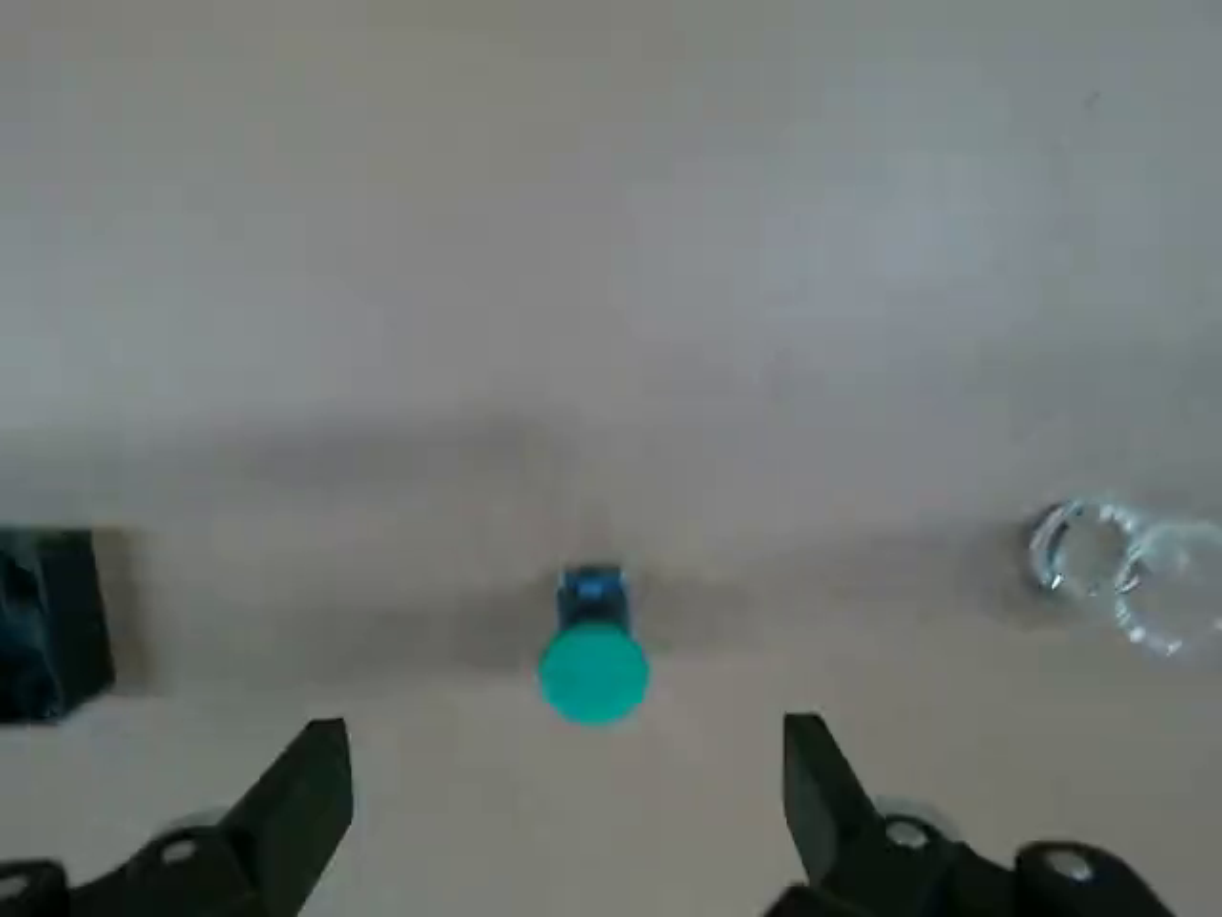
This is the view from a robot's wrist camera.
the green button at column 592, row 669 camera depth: 26.0 centimeters
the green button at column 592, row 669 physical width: 3.8 centimeters
